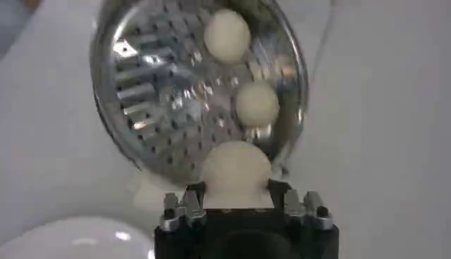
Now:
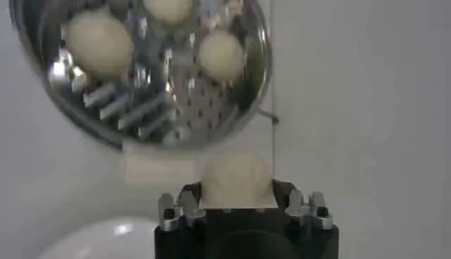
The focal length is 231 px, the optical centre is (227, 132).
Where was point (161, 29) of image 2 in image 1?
[211, 64]
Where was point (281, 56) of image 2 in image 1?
[310, 111]
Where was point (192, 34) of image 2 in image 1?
[236, 78]
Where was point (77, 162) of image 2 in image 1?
[92, 153]
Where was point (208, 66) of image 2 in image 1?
[242, 111]
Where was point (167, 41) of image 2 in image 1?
[213, 76]
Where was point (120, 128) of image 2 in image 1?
[145, 144]
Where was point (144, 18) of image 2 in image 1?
[197, 51]
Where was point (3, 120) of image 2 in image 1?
[44, 96]
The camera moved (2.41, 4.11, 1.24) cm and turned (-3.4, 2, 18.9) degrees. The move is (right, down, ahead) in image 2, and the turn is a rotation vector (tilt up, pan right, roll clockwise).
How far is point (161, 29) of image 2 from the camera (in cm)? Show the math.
Same point in image 1: (211, 64)
Lens distortion: small
Without the rotation = (211, 64) rotated by (3.4, -2, -18.9) degrees = (179, 59)
Shift in y = 59 − 29 = 30 px
Pixels from centre = 59 − 132 = -73 px
Depth = (focal length × move down − pixels from centre × move ahead) ÷ shift = (231 × 4.11 − (-73) × 1.24) ÷ 30 = (949.41 − (-90.52)) ÷ 30 = 1039.93 ÷ 30 = 34.7 cm
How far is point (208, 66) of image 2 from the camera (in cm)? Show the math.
Same point in image 1: (242, 111)
Lens distortion: small
Without the rotation = (242, 111) rotated by (3.4, -2, -18.9) degrees = (224, 95)
Shift in y = 95 − 66 = 29 px
Pixels from centre = 95 − 132 = -37 px
Depth = (focal length × move down − pixels from centre × move ahead) ÷ shift = (231 × 4.11 − (-37) × 1.24) ÷ 29 = (949.41 − (-45.88)) ÷ 29 = 995.29 ÷ 29 = 34.3 cm
